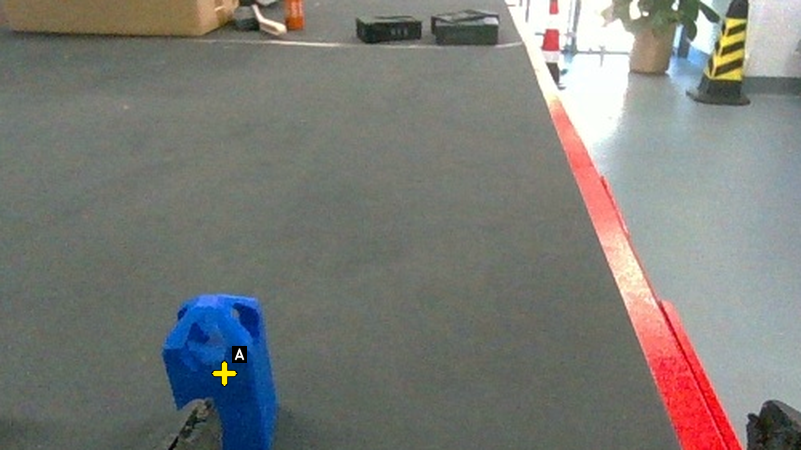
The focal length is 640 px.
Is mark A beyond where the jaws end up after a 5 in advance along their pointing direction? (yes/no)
Yes.
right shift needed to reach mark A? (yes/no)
No.
